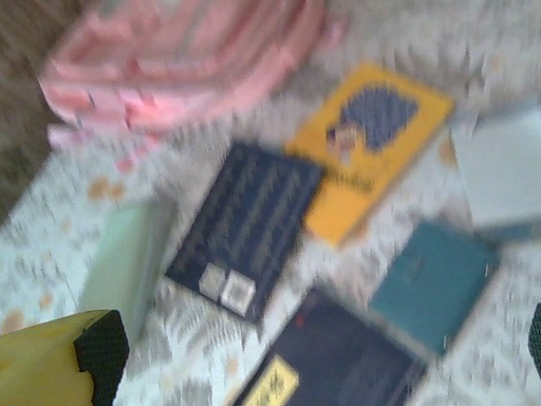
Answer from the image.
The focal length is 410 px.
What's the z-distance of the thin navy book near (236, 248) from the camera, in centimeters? It's 45.4 cm away.
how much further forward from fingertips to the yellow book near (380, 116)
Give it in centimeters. About 39.4 cm.
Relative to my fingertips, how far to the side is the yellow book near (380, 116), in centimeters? Probably 7.0 cm to the right.
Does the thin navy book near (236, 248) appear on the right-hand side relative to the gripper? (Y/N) N.
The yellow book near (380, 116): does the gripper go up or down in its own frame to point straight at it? For pointing at the yellow book near (380, 116), the required vertical shift in the gripper frame is down.
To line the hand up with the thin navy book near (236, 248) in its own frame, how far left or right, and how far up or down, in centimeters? You'd move 9.4 cm to the left and 20.0 cm down.
